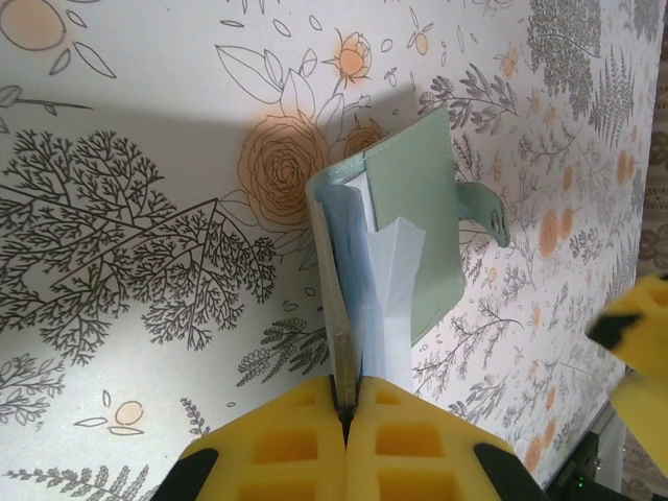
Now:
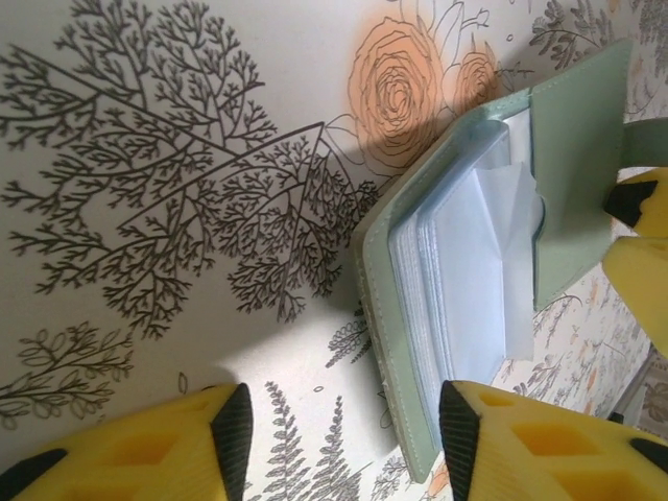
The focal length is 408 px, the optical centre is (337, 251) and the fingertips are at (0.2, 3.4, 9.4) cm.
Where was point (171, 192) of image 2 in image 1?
[92, 259]
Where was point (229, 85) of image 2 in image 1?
[134, 181]
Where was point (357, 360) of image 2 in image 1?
[267, 380]
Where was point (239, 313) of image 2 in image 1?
[152, 344]
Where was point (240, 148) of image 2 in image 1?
[146, 224]
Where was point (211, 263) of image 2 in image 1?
[126, 307]
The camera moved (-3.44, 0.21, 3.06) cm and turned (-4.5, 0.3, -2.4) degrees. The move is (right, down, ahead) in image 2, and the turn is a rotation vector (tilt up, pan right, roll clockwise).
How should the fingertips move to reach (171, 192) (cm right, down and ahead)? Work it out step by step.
Same point in image 1: (92, 259)
Lens distortion: small
With the camera's turn undone = (92, 259) rotated by (4.5, -0.3, 2.4) degrees = (89, 217)
Shift in x = 89 − 171 = -82 px
Pixels from centre = 89 − 337 = -248 px
Depth = (focal length × move right − pixels from centre × move ahead) / shift = (408 × (-3.44) − (-248) × 3.06) / (-82) = (-1403.52 − (-758.88)) / (-82) = -644.64 / (-82) = 7.9 cm
Right of the camera = (x − centre x) × depth / focal length = (171 − 337) × 7.9 / 408 = -3.2 cm
Down from the camera = (y − centre y) × depth / focal length = (192 − 251) × 7.9 / 408 = -1.1 cm
From the fingertips = (right, down, depth) − fingertips = (-3.2, -1.1, 7.9) − (0.2, 3.4, 9.4) = (-3.4, -4.5, -1.5) cm
Between the fingers? no
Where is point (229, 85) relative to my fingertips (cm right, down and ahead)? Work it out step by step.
Same point in image 1: (134, 181)
Lens distortion: small
With the camera's turn undone = (134, 181) rotated by (4.5, -0.3, 2.4) degrees = (132, 139)
Shift in x = 132 − 229 = -97 px
Pixels from centre = 132 − 337 = -205 px
Depth = (focal length × move right − pixels from centre × move ahead) / shift = (408 × (-3.44) − (-205) × 3.06) / (-97) = (-1403.52 − (-627.3)) / (-97) = -776.22 / (-97) = 8.0 cm
Right of the camera = (x − centre x) × depth / focal length = (229 − 337) × 8.0 / 408 = -2.1 cm
Down from the camera = (y − centre y) × depth / focal length = (85 − 251) × 8.0 / 408 = -3.3 cm
From the fingertips = (right, down, depth) − fingertips = (-2.1, -3.3, 8.0) − (0.2, 3.4, 9.4) = (-2.3, -6.7, -1.4) cm
Between the fingers? no
